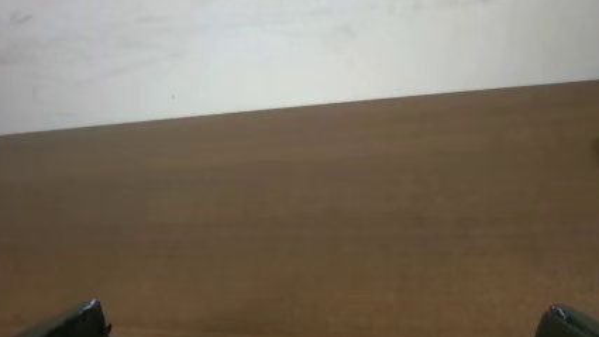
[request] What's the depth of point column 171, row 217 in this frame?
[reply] About 18.2 inches.
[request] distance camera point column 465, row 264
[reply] About 13.1 inches.
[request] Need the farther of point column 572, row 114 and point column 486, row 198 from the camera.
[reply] Point column 572, row 114.
